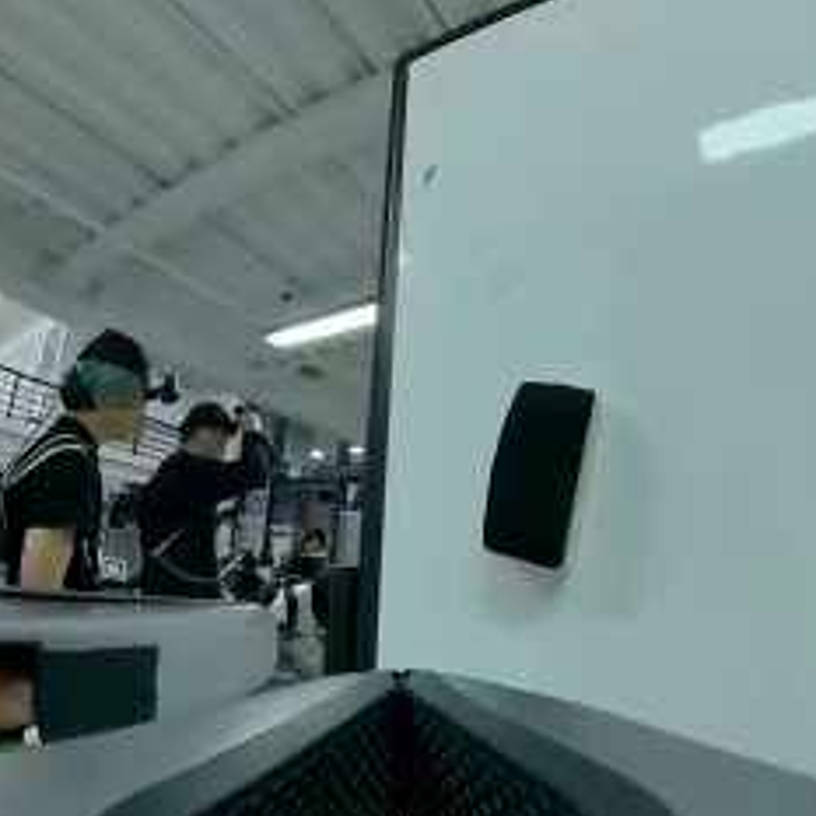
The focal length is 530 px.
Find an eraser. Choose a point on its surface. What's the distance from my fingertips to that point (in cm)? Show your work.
Where the fingertips would meet: pixel (382, 682), depth: about 10.7 cm
Eraser: pixel (534, 474), depth: about 31.0 cm
Ahead = object depth - fingertip depth = 31.0 - 10.7 = 20.3 cm
Right of the fingertips: about 7.8 cm
Down from the fingertips: about -2.9 cm
Straight-line distance = sqrt(ahead^2 + right^2 + down^2) = sqrt(20.3^2 + 7.8^2 + (-2.9)^2) = 21.9 cm
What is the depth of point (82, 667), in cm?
9.7
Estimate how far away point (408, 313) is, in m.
0.41
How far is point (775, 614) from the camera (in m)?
0.23
